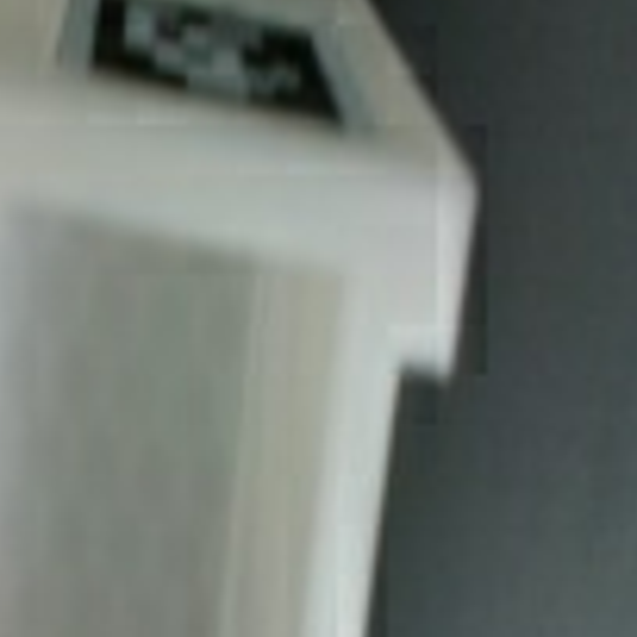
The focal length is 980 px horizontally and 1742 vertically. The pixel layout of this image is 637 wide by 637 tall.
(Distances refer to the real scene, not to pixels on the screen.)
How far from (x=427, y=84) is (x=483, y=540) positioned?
0.034 meters

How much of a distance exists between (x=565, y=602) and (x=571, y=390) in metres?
0.017

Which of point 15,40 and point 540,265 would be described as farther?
point 540,265

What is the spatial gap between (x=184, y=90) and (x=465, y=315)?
5.7 cm

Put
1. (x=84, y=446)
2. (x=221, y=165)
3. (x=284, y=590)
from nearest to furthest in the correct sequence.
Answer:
1. (x=221, y=165)
2. (x=284, y=590)
3. (x=84, y=446)

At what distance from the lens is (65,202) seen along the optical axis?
2.58 inches

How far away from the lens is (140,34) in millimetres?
79

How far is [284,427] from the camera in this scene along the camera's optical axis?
0.094 metres

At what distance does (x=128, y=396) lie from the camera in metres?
0.114

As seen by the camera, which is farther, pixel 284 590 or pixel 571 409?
pixel 571 409

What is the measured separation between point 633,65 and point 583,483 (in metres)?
0.029

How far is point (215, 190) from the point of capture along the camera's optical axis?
6.7cm

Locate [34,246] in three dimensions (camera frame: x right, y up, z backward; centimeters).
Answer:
(-3.2, 0.5, -10.9)

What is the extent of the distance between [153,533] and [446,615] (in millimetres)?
38

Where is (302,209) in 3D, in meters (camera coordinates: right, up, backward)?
(-0.001, 0.004, -0.068)

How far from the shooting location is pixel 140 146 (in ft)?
0.215

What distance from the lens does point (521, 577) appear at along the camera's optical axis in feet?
0.421

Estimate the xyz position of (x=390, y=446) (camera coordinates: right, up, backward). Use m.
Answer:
(0.009, -0.009, -0.122)

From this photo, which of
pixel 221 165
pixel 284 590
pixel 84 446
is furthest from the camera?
pixel 84 446

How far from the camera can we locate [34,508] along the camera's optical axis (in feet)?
0.377

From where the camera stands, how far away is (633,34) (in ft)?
0.382

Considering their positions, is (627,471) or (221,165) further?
(627,471)
